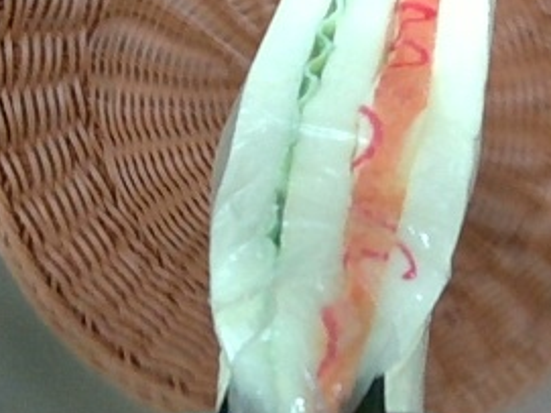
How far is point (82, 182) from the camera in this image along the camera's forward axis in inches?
15.11

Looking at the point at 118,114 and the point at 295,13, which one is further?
the point at 118,114

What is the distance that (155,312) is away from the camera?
0.380 meters

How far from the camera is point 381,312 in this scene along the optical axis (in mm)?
137

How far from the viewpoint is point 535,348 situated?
317 mm

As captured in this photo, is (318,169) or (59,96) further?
(59,96)

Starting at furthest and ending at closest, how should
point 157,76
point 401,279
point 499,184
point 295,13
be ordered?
point 157,76 → point 499,184 → point 295,13 → point 401,279

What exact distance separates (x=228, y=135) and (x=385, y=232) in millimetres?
210

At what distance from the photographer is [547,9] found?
1.046ft

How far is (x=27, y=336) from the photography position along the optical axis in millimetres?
435

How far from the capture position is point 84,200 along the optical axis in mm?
383

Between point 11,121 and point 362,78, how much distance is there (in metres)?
0.246

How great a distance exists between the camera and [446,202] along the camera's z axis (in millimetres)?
142

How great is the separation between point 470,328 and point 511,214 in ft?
0.174

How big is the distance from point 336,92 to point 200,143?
0.740 feet

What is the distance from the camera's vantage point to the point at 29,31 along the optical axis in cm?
35.4

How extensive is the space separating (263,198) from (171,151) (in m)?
0.238

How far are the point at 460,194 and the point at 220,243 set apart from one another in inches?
1.74

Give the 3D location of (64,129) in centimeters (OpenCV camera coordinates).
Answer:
(-9.6, -3.7, 37.7)

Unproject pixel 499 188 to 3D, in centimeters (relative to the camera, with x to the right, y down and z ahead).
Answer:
(9.9, -0.8, 34.1)

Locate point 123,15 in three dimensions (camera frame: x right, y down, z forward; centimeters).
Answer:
(-6.9, -8.9, 36.7)

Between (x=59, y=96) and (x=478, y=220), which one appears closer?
(x=478, y=220)

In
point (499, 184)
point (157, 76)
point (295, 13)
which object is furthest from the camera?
point (157, 76)
